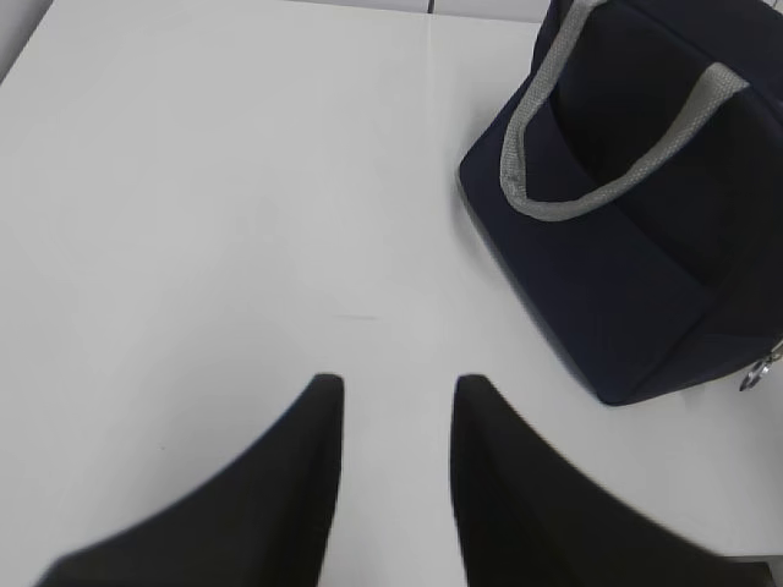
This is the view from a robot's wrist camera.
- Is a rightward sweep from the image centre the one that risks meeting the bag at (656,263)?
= yes
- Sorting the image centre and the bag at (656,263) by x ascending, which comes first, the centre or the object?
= the centre
